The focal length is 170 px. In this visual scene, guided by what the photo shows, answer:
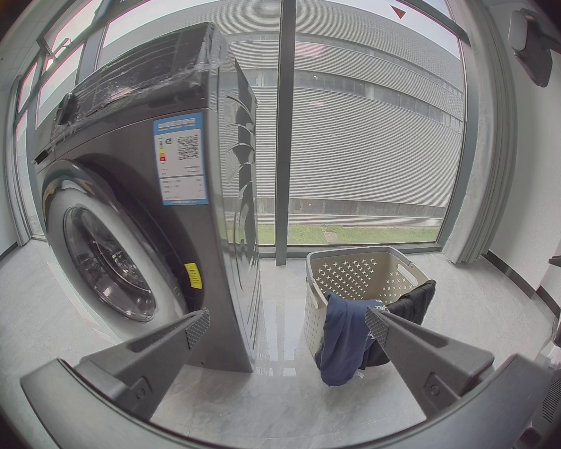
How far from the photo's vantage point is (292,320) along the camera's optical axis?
671 millimetres

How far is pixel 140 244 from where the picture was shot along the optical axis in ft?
0.563

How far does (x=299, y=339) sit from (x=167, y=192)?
67.7 centimetres

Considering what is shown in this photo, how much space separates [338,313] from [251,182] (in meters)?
0.389

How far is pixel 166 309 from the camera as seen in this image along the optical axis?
0.789ft

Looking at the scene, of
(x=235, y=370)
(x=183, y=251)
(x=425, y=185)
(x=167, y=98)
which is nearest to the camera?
(x=167, y=98)

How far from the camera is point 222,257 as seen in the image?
0.237 m

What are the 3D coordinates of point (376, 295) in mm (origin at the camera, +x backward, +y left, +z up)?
(-639, -423, -312)

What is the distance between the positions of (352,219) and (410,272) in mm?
649

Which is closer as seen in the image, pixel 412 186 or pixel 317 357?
pixel 317 357

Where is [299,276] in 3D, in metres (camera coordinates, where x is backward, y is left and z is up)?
(-0.947, -0.110, -0.303)

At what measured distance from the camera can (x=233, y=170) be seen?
270 mm

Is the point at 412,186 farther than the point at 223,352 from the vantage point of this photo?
Yes

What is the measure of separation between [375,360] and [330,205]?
863mm

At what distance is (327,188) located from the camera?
1.003 metres

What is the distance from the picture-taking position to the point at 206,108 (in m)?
0.156

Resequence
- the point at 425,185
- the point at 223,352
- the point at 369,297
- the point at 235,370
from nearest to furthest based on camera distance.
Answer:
1. the point at 223,352
2. the point at 235,370
3. the point at 369,297
4. the point at 425,185

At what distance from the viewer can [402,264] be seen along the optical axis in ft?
1.716

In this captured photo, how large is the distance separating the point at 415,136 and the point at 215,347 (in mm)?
1499

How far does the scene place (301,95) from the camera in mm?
773

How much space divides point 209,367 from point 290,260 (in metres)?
0.769

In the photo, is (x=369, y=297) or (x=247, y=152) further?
(x=369, y=297)

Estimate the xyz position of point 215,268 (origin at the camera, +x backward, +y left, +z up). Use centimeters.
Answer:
(-24.3, 10.1, -6.7)
